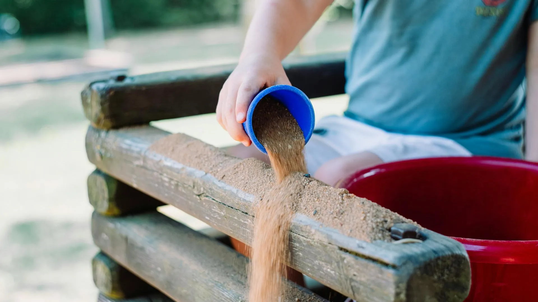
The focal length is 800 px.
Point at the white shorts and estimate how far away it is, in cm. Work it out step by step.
Position in the image: (372, 141)
Edge pixels: (309, 141), (470, 154)
Apparent span = √((470 − 309)² + (154 − 141)²) = 162 px
Physical span ≈ 20.3 cm
Distance = focal length × physical span ÷ apparent span = 800 × 20.3 ÷ 162 = 100.2 cm
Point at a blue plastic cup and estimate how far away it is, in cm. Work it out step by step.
Position in the image: (290, 103)
Edge pixels: (242, 123), (311, 104)
Apparent span = √((311 − 242)² + (123 − 104)²) = 72 px
Physical span ≈ 7.0 cm
Distance = focal length × physical span ÷ apparent span = 800 × 7.0 ÷ 72 = 77.8 cm
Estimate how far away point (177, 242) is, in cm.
94.5
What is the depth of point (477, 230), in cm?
89.4
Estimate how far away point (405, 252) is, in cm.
60.2
